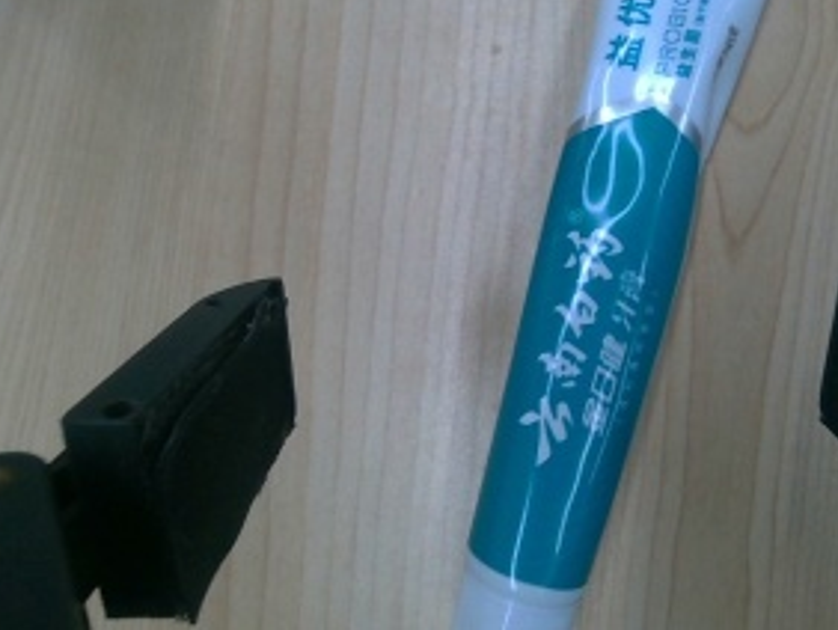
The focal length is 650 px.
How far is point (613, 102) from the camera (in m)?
0.149
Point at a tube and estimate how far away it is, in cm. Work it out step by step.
Pixel: (601, 319)
Endpoints: (538, 245), (676, 289)
Apparent span = sqrt((676 - 538)^2 + (289 - 245)^2) = 145 px
Actual span: about 3.4 cm
Distance = focal length * actual span / apparent span = 650 * 3.4 / 145 = 15.2 cm
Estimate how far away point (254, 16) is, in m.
0.185
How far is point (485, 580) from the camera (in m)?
0.144
